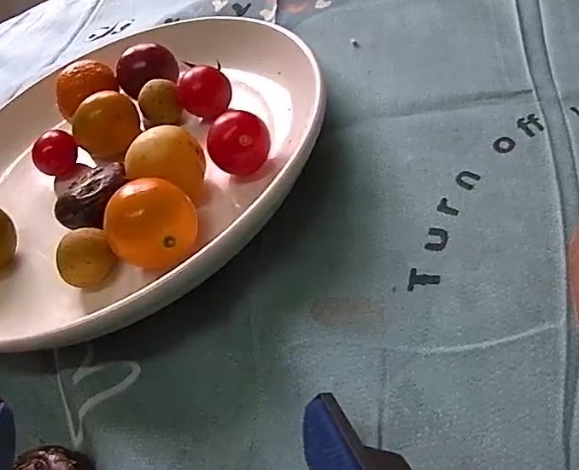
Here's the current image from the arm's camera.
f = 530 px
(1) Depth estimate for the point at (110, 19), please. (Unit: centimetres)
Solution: 48.7 cm.
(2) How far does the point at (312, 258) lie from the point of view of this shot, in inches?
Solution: 8.0 in.
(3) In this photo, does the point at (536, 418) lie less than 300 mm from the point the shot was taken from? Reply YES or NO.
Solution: YES.
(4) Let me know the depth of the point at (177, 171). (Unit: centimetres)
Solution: 22.3 cm.
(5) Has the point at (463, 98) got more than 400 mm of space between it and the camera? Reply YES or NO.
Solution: NO.
